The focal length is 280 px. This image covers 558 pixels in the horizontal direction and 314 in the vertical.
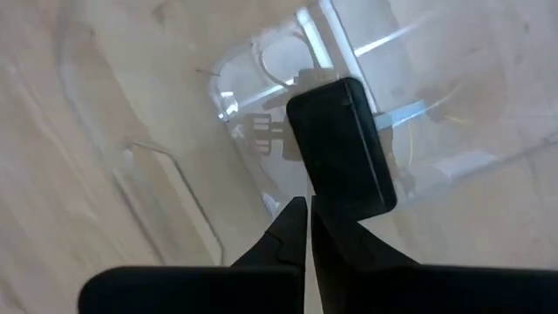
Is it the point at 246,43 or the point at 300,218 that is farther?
the point at 246,43

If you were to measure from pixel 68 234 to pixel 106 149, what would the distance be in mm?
85

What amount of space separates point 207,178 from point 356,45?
137mm

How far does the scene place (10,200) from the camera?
0.749 feet

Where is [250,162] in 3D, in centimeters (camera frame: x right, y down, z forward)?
(-2.1, 0.3, 20.2)

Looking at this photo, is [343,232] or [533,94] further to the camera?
[533,94]

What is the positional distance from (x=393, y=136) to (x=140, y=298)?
0.597ft

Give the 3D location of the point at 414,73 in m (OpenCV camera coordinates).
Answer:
(0.085, -0.054, 0.178)

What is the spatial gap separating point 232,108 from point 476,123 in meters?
0.162

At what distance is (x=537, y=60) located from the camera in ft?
0.557

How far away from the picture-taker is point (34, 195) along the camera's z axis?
22.5 centimetres

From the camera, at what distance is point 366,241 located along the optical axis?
0.069m

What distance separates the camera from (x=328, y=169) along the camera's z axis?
17.7 centimetres

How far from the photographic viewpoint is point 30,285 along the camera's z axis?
0.807ft

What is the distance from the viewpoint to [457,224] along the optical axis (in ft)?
0.649

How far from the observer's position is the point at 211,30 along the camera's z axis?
185 millimetres

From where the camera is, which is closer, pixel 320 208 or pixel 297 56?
pixel 320 208
